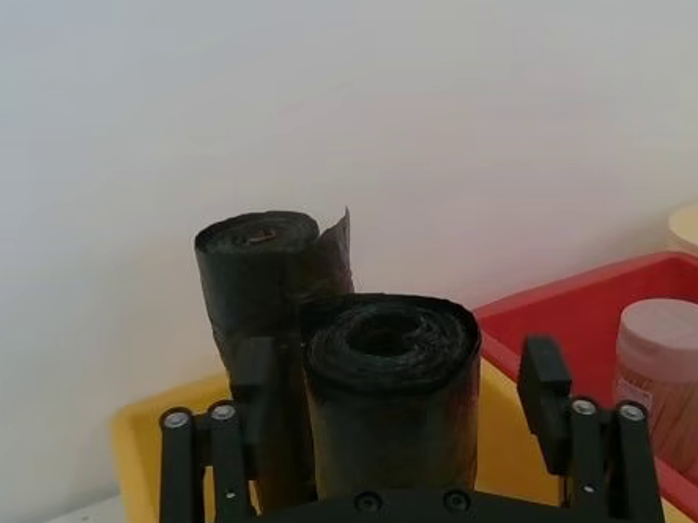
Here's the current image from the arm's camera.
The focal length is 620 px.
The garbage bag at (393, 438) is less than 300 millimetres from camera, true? Yes.
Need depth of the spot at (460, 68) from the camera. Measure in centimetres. 36.0 centimetres.
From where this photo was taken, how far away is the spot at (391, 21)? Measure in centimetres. 33.2 centimetres.
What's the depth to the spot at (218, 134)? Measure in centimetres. 30.8 centimetres.
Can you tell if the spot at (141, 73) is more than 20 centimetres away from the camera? Yes.
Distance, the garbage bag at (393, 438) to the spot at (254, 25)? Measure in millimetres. 223 millimetres.
